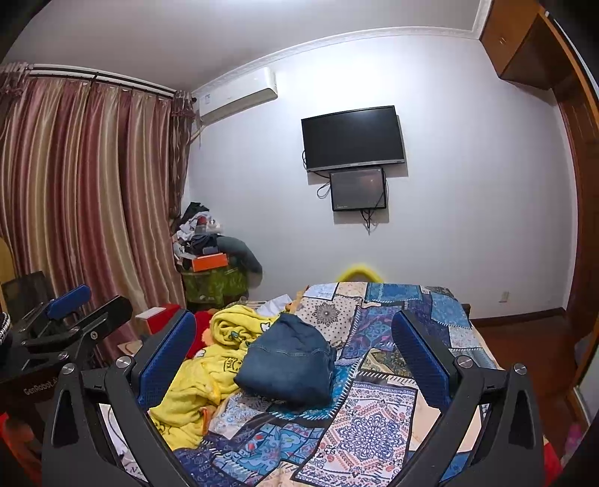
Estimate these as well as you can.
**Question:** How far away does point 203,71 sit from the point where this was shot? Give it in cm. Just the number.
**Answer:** 166

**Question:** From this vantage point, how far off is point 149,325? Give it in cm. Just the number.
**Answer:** 102

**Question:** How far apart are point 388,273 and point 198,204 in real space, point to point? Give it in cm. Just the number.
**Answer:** 187

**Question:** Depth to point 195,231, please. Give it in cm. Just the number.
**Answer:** 185

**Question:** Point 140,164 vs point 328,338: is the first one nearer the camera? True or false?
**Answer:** False

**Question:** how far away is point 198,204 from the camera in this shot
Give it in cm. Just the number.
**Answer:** 220

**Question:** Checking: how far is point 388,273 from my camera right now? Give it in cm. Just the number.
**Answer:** 161

